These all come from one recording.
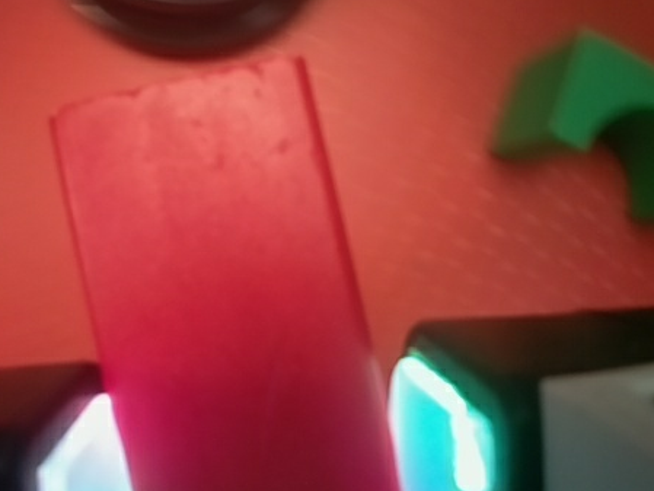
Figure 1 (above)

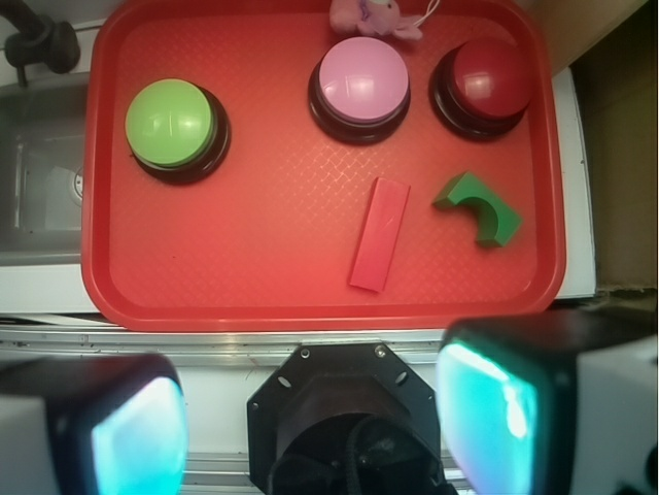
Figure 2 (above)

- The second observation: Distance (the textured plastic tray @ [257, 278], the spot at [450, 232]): 0.170 m
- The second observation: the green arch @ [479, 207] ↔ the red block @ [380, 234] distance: 0.088 m
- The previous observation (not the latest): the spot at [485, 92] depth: 0.147 m
